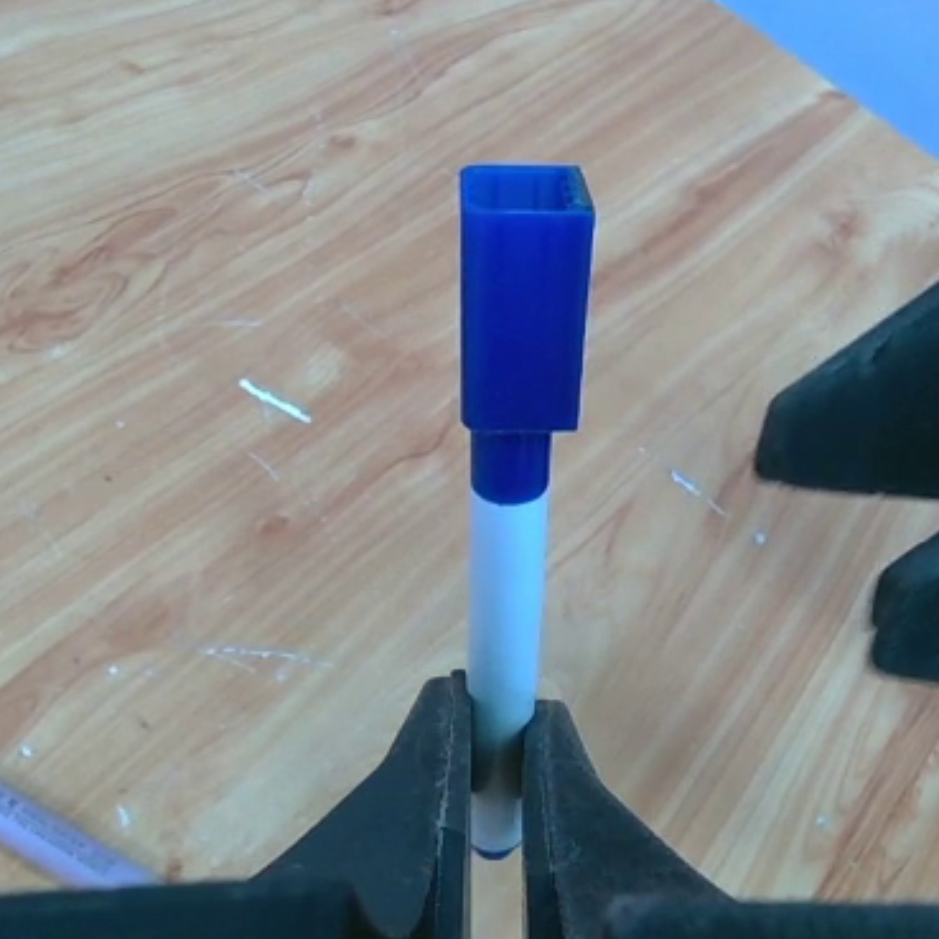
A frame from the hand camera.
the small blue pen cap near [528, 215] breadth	11 millimetres
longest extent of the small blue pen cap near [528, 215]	33 millimetres
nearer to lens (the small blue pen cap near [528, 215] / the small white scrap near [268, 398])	the small blue pen cap
